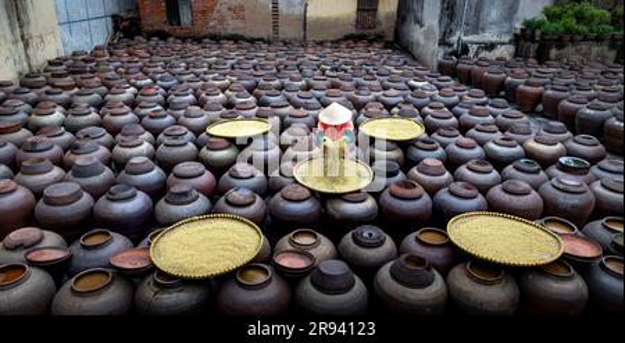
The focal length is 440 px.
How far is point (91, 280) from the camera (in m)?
3.452
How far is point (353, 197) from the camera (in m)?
4.621
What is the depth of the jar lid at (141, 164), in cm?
519.1
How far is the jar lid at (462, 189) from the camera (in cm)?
477.7
